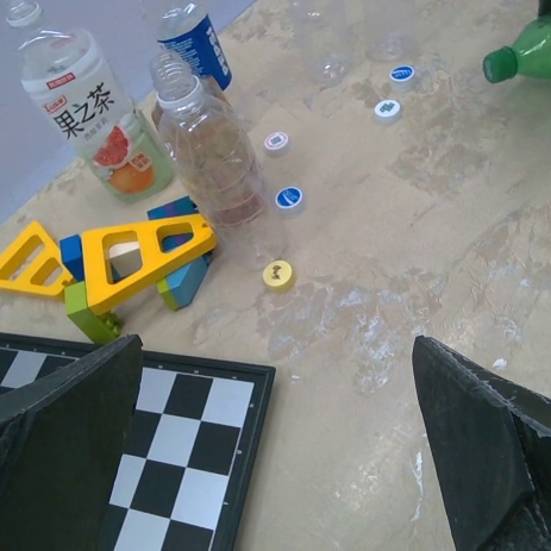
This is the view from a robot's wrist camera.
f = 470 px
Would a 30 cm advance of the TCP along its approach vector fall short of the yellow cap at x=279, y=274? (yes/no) No
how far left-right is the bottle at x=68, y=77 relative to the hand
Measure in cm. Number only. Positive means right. -20.5
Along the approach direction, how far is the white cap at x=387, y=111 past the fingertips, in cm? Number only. 40.3
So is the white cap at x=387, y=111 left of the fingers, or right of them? right
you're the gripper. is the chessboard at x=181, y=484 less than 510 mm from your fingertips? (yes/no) Yes
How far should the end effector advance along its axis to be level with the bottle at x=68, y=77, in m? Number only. 0.336
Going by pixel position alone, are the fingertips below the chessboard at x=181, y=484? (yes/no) No
